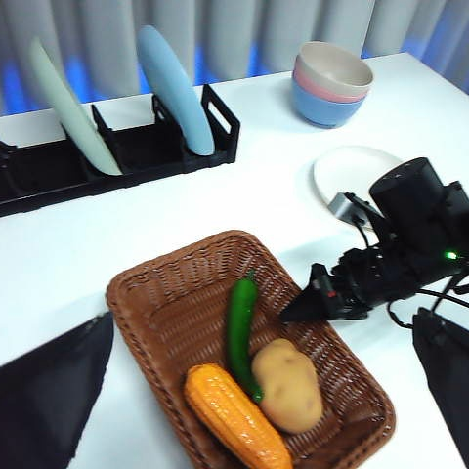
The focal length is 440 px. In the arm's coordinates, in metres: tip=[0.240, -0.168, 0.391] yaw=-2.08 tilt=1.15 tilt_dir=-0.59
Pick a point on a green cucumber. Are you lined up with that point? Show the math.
Green cucumber: pixel (240, 327)
Where the gripper would land if lowered vertically: below the image
Error right in the image ≈ 0.028 m
Error up in the image ≈ 0.211 m
Image right, in the arm's axes = (cos(yaw), sin(yaw)) = (cos(-2.08), sin(-2.08)) = (-0.487, -0.873)
Image up, in the arm's axes = (-sin(yaw), cos(yaw)) = (0.873, -0.487)
Move = error right * image right + error up * image up = 0.028 * (-0.487, -0.873) + 0.211 * (0.873, -0.487) = (0.171, -0.127) m
Target = tip + move = (0.240, -0.168) + (0.171, -0.127) = (0.411, -0.295) m
Length of the move = sqrt(0.171^2 + (-0.127)^2) = 0.213 m
Lined up (within 0.02 m)? 0.213 >= 0.02, so no
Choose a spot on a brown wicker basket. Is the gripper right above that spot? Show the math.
Brown wicker basket: pixel (146, 294)
Where the gripper would land if lowered vertically: below the image
Error right in the image ≈ -0.086 m
Error up in the image ≈ 0.245 m
Image right, in the arm's axes = (cos(yaw), sin(yaw)) = (cos(-2.08), sin(-2.08)) = (-0.487, -0.873)
Image up, in the arm's axes = (-sin(yaw), cos(yaw)) = (0.873, -0.487)
Move = error right * image right + error up * image up = -0.086 * (-0.487, -0.873) + 0.245 * (0.873, -0.487) = (0.256, -0.044) m
Target = tip + move = (0.240, -0.168) + (0.256, -0.044) = (0.496, -0.212) m
Length of the move = sqrt(0.256^2 + (-0.044)^2) = 0.260 m
Lined up (within 0.02 m)? 0.260 >= 0.02, so no
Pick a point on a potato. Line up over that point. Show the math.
Potato: pixel (287, 384)
Where the gripper would land if lowered vertically: below the image
Error right in the image ≈ 0.073 m
Error up in the image ≈ 0.131 m
Image right, in the arm's axes = (cos(yaw), sin(yaw)) = (cos(-2.08), sin(-2.08)) = (-0.487, -0.873)
Image up, in the arm's axes = (-sin(yaw), cos(yaw)) = (0.873, -0.487)
Move = error right * image right + error up * image up = 0.073 * (-0.487, -0.873) + 0.131 * (0.873, -0.487) = (0.079, -0.128) m
Target = tip + move = (0.240, -0.168) + (0.079, -0.128) = (0.319, -0.296) m
Length of the move = sqrt(0.079^2 + (-0.128)^2) = 0.150 m
Lined up before the move (within 0.02 m)? 0.150 >= 0.02, so no
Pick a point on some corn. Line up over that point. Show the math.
Corn: pixel (235, 419)
Where the gripper would land if lowered vertically: below the image
Error right in the image ≈ 0.025 m
Error up in the image ≈ 0.097 m
Image right, in the arm's axes = (cos(yaw), sin(yaw)) = (cos(-2.08), sin(-2.08)) = (-0.487, -0.873)
Image up, in the arm's axes = (-sin(yaw), cos(yaw)) = (0.873, -0.487)
Move = error right * image right + error up * image up = 0.025 * (-0.487, -0.873) + 0.097 * (0.873, -0.487) = (0.073, -0.069) m
Target = tip + move = (0.240, -0.168) + (0.073, -0.069) = (0.313, -0.237) m
Length of the move = sqrt(0.073^2 + (-0.069)^2) = 0.100 m
Lined up before the move (within 0.02 m)? 0.100 >= 0.02, so no
